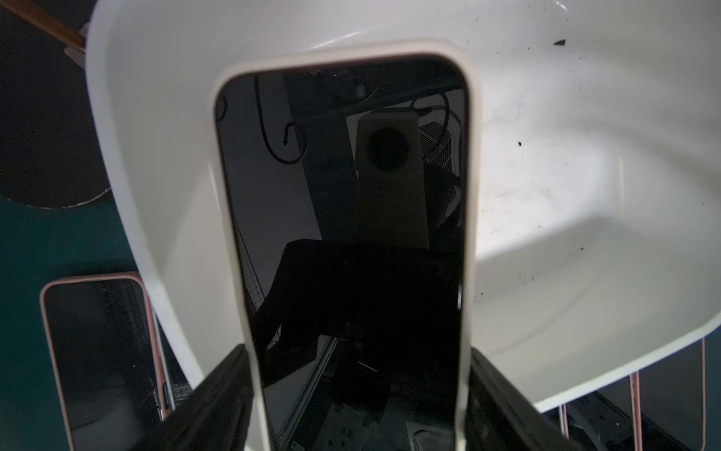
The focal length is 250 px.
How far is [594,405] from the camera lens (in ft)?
0.796

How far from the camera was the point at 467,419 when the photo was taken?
0.286 ft

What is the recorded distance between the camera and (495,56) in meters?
0.204

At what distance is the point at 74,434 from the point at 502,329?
362 millimetres

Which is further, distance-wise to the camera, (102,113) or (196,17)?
(196,17)

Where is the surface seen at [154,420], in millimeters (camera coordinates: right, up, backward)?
(-165, -156, -207)

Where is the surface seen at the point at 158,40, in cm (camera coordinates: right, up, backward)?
(-10.2, 8.5, -12.9)

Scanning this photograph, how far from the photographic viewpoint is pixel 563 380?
0.522 ft

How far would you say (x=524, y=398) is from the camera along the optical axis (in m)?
0.067

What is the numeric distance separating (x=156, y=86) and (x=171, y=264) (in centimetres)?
9.0

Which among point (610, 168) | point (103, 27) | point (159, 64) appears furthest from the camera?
point (610, 168)

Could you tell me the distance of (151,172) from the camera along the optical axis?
13.0 centimetres

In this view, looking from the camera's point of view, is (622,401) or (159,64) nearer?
(159,64)

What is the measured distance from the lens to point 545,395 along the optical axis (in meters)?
0.156

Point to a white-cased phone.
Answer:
(343, 218)

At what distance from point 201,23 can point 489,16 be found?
206 millimetres

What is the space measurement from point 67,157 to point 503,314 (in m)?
0.350

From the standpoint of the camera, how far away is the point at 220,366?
0.265 feet
